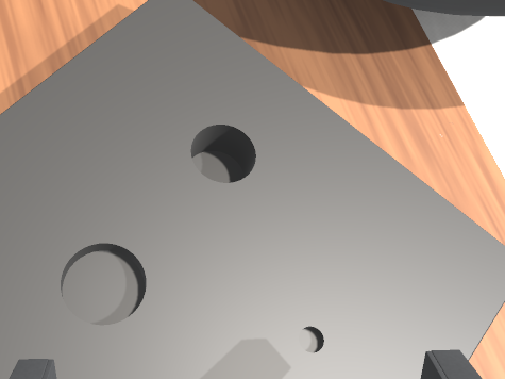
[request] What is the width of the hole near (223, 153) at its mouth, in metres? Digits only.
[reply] 0.02
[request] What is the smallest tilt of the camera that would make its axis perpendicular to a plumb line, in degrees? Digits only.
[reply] 61
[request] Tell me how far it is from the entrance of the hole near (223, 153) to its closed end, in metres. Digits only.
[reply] 0.02
